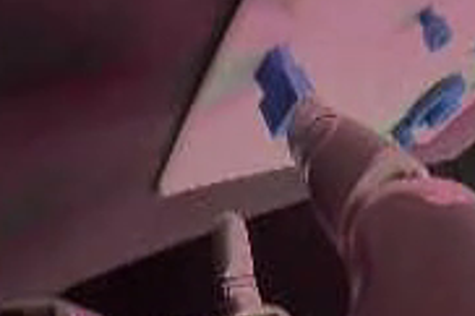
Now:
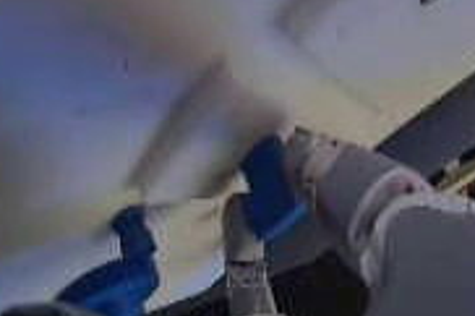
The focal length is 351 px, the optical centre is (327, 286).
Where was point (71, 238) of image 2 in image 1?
[459, 57]
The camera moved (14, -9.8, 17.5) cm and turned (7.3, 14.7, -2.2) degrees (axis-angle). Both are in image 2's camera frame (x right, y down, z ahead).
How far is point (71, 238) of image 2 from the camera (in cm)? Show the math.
In image 1: (459, 57)
Lens distortion: too large to triangulate
Depth ~ 11.2 cm
